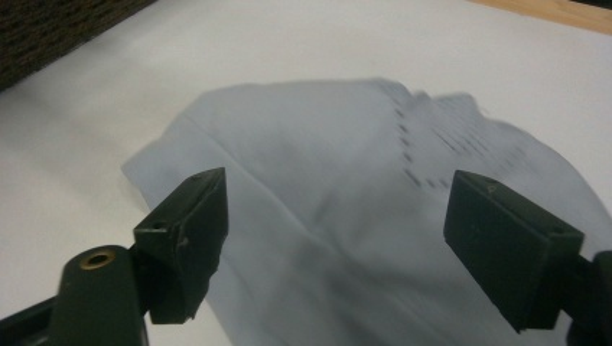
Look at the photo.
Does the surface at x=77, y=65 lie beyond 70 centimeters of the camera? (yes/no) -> no
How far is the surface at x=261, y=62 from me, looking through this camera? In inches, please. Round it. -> 11 inches
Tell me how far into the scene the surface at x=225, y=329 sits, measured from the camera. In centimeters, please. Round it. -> 17 centimeters
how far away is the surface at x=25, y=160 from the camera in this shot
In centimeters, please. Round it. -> 23 centimeters
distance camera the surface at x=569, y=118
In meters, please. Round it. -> 0.24 meters
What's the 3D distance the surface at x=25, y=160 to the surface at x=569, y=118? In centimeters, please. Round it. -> 41 centimeters
